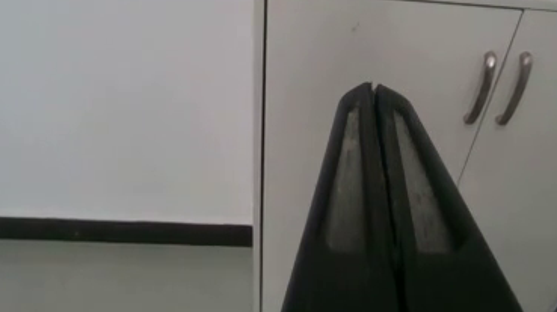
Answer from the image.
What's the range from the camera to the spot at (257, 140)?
49.9 cm.

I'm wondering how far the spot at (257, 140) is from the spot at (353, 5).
17.0 cm.

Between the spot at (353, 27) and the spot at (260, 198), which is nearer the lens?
The spot at (353, 27).

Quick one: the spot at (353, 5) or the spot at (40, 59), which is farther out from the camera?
The spot at (40, 59).

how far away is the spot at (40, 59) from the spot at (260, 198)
43.0 cm.

